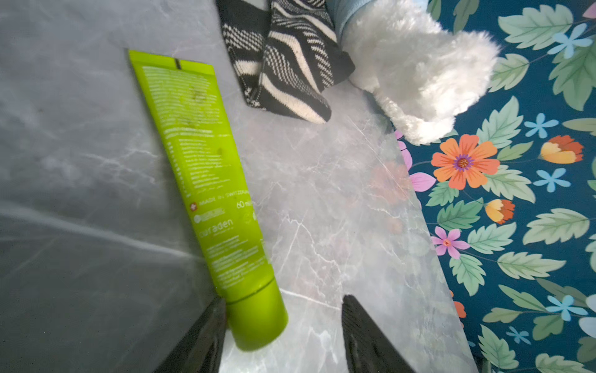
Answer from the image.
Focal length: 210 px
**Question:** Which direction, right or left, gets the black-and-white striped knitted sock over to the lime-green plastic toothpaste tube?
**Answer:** left

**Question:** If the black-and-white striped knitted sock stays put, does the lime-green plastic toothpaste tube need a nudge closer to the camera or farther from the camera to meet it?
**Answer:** farther

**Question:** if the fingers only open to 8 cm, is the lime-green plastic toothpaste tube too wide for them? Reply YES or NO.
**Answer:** NO.

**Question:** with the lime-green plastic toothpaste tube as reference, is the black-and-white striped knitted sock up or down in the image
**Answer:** up

